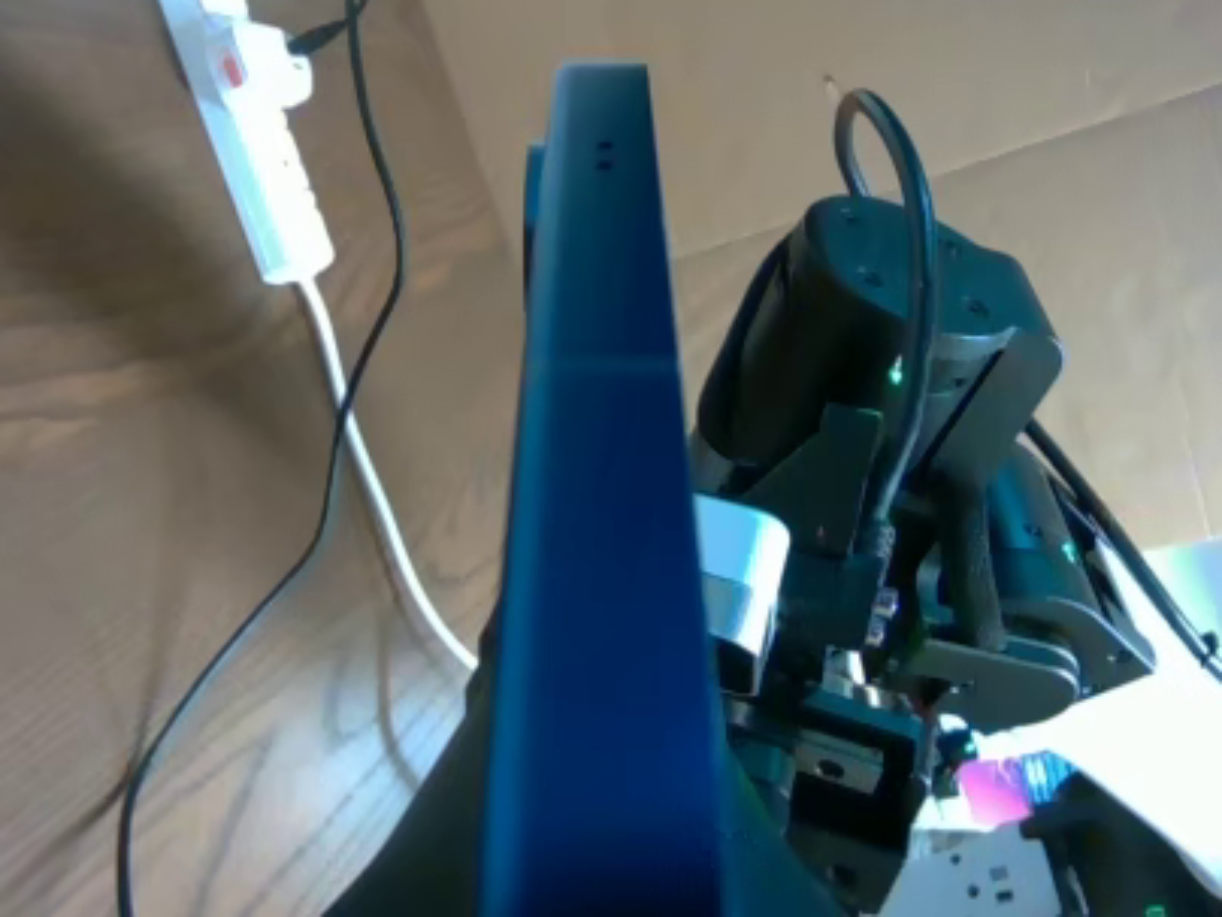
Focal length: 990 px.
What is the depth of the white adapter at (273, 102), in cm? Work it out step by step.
True size ≈ 6.8 cm
Opposite edges: (207, 128), (309, 89)
Size in the image = √((309 − 207)² + (128 − 89)²) = 109 px
Depth = focal length × true size / size in the image = 990 × 6.8 / 109 = 61.8 cm
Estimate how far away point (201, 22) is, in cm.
57.9
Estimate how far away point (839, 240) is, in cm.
24.6
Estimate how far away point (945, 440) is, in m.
0.253
